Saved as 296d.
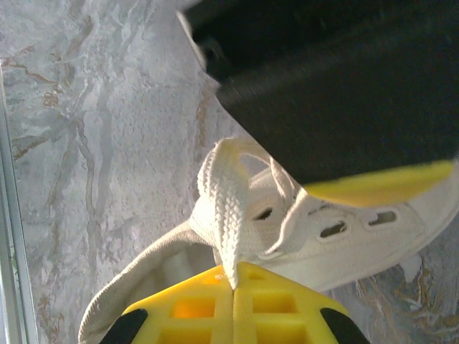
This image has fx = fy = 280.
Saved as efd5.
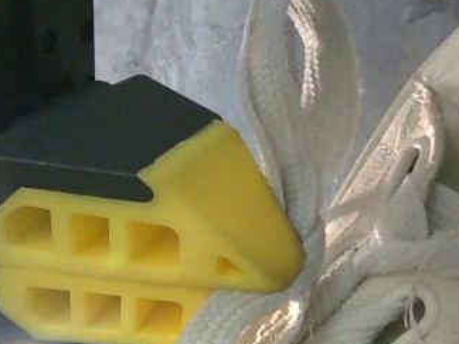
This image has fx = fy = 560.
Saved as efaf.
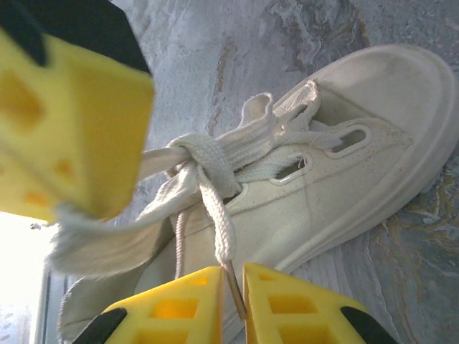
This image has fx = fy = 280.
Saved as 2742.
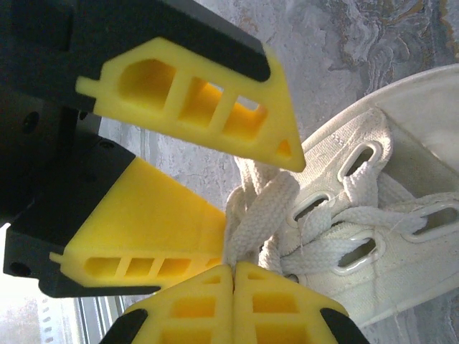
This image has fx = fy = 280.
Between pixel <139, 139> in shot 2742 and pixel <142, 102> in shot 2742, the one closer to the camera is pixel <142, 102> in shot 2742.
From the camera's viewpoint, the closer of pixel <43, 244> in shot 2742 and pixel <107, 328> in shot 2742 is pixel <43, 244> in shot 2742.
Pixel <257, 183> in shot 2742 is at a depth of 4.2 in.
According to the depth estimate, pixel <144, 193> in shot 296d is 9.9 in from the camera.
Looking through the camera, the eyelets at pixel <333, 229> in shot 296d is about 6.2 in away.
